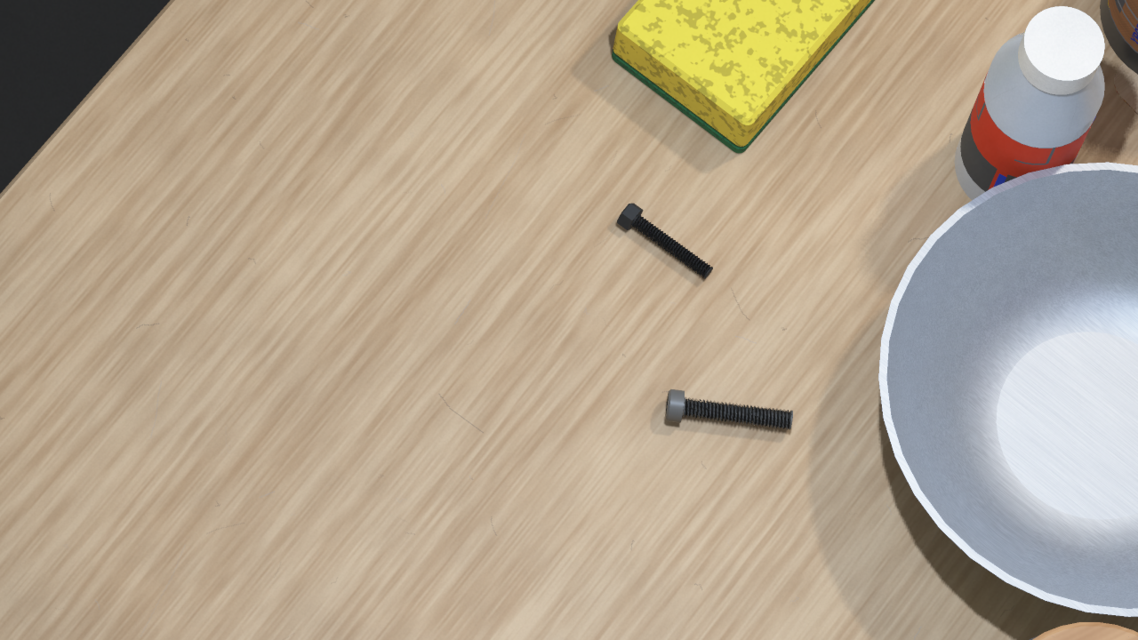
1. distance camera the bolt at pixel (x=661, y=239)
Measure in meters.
Roughly 1.62 m from the viewpoint.
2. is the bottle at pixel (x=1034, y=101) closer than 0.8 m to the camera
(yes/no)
no
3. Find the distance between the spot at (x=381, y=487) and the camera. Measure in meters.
I'd estimate 1.58 m.
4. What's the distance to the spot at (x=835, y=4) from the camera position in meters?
Roughly 1.63 m from the viewpoint.
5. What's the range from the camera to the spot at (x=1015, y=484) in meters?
That's 1.60 m.
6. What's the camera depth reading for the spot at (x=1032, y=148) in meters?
Around 1.58 m.
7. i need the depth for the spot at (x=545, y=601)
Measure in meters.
I'd estimate 1.57 m.
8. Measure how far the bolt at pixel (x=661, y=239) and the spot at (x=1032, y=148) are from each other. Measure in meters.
Just about 0.15 m.
